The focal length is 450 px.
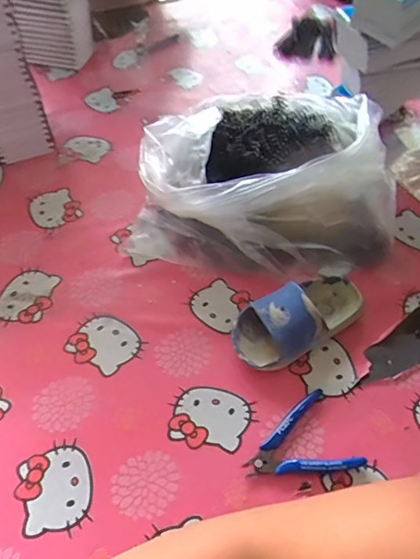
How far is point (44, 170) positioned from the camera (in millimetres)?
739

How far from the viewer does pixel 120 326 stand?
1.851 ft

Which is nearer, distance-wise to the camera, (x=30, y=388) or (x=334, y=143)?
(x=30, y=388)

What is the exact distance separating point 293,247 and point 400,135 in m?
0.456

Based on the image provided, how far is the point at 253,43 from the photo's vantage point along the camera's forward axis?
0.996 metres

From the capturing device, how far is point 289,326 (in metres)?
0.514

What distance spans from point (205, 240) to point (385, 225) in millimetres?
259

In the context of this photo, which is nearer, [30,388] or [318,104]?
[30,388]

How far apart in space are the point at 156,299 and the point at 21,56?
1.314 ft

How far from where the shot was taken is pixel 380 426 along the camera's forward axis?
0.490 m

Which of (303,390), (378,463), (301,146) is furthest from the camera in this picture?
(301,146)

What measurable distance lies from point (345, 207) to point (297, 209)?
70mm

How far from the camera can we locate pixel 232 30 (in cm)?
103.9

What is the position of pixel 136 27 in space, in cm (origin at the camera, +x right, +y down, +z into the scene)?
(-17.0, -58.4, 103.6)

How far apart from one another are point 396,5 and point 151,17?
0.665 metres

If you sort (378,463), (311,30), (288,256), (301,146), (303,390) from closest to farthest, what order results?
1. (378,463)
2. (303,390)
3. (288,256)
4. (301,146)
5. (311,30)

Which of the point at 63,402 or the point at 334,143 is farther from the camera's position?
the point at 334,143

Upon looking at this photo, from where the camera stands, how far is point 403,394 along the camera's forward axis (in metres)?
0.508

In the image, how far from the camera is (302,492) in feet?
1.465

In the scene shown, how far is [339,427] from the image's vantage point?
488 mm

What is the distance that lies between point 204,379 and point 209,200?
222 millimetres

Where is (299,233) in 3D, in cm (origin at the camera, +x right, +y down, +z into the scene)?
(12.2, -6.3, 61.0)

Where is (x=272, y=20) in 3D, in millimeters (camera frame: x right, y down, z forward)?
(146, -607, 1049)
